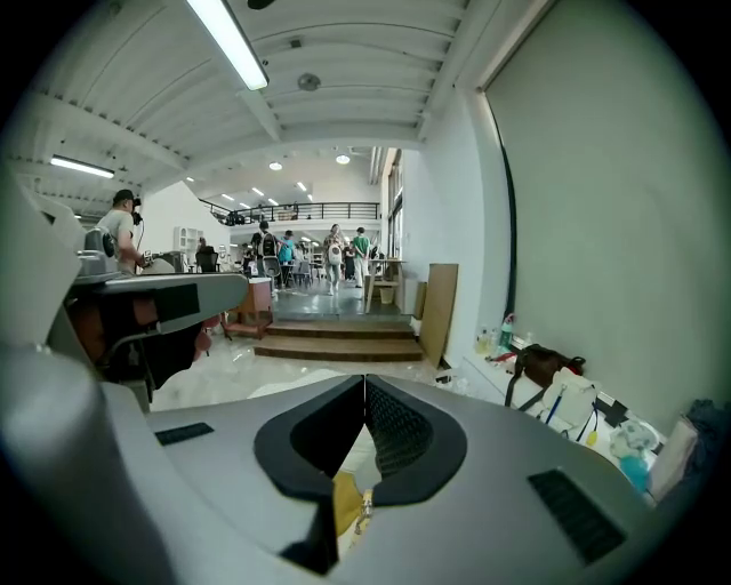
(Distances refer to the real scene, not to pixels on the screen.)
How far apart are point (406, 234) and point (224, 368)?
10.684 feet

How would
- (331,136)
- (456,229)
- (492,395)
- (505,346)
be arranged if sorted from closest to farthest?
(492,395) → (505,346) → (456,229) → (331,136)

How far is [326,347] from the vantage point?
170.3 cm

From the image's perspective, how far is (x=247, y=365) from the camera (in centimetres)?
144.3

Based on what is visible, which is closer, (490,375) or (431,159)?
(490,375)

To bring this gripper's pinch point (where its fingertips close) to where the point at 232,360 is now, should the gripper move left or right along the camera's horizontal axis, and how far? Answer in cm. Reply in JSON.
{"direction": "left", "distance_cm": 135.6}

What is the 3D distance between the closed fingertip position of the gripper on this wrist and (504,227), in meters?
1.366

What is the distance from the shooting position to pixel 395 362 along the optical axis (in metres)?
1.614

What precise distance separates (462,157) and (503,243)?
2.577 feet

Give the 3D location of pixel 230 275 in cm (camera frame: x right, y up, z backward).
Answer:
(-10.0, 1.1, -11.0)

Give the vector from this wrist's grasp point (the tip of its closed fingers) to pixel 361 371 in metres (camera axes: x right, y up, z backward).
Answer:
(-0.005, -0.693, -1.382)

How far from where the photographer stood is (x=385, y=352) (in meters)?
1.661

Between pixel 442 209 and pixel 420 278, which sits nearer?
pixel 442 209

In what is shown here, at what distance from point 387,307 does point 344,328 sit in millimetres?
947

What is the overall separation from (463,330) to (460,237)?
746 millimetres

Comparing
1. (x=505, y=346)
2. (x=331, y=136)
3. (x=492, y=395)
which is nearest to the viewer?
(x=492, y=395)

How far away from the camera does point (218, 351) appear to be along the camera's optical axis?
1.580m

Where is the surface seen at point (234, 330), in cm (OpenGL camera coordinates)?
(-165.7, -52.0, -189.6)

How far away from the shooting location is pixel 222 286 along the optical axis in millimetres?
103

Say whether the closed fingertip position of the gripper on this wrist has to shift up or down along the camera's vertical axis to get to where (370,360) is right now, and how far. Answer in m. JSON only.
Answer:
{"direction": "down", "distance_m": 0.642}

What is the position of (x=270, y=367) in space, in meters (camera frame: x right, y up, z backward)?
(-0.890, -0.738, -1.456)

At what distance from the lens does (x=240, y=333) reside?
1.911 m

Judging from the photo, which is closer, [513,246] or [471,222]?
[513,246]

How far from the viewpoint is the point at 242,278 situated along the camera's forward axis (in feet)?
0.399

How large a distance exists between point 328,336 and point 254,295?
3.251 ft

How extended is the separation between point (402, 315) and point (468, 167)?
1.819m

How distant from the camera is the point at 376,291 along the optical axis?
10.421ft
